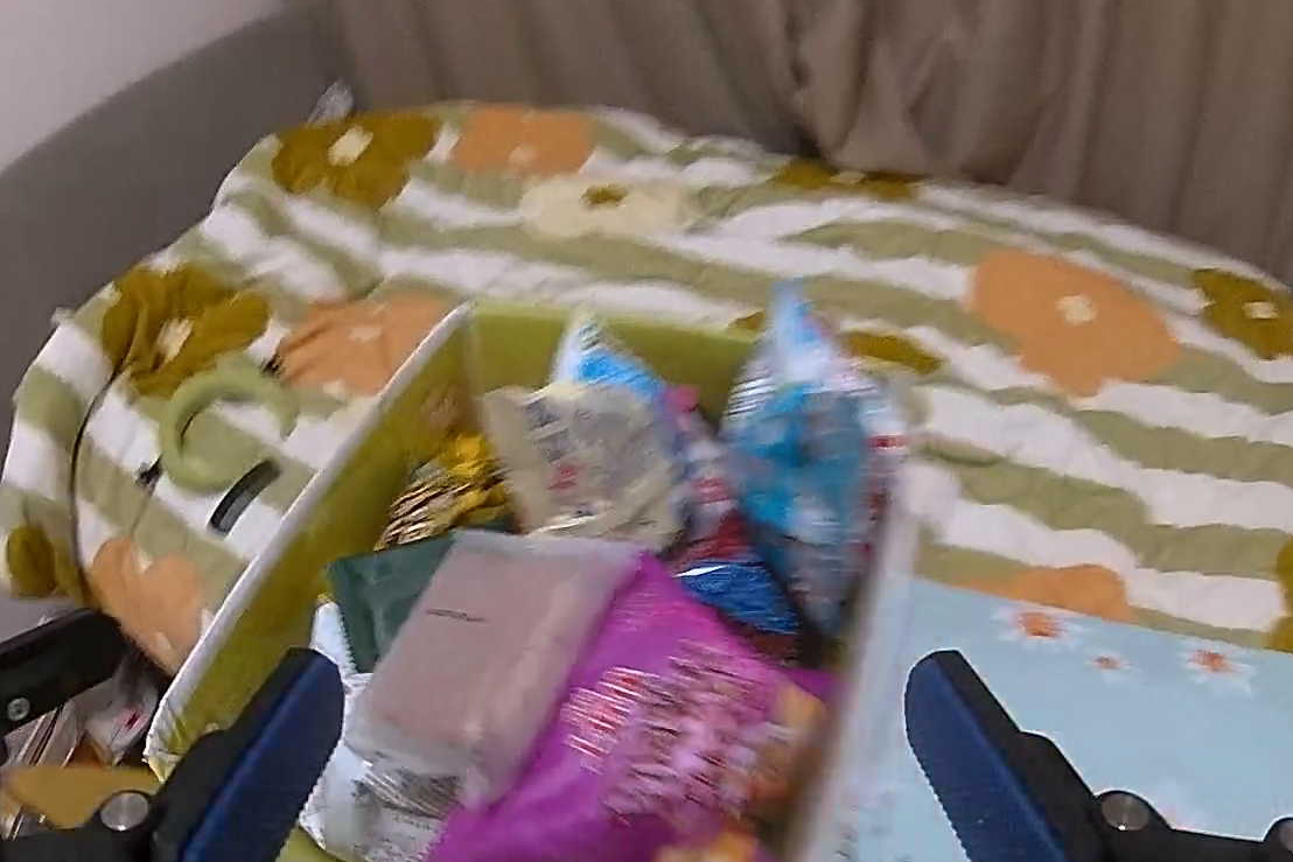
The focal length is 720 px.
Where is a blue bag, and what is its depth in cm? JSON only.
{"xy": [804, 460], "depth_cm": 25.4}
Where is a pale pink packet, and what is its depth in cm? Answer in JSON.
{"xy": [501, 646], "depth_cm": 22.5}
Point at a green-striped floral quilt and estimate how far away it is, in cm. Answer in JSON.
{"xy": [1084, 390], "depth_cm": 68.9}
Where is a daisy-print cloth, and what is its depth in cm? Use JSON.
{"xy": [1143, 751], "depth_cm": 27.9}
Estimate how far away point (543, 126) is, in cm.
115.9
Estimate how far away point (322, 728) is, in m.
0.102
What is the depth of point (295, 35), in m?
1.223
